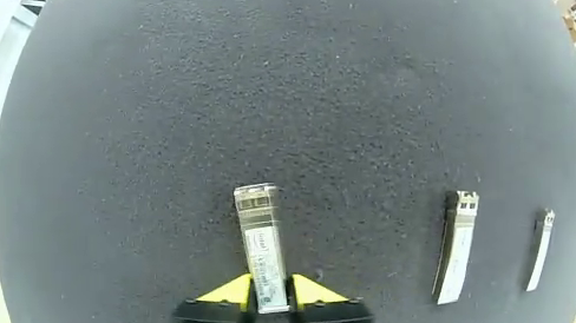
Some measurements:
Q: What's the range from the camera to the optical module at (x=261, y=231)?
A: 9.9 cm
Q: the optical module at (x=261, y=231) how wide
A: 1.5 cm
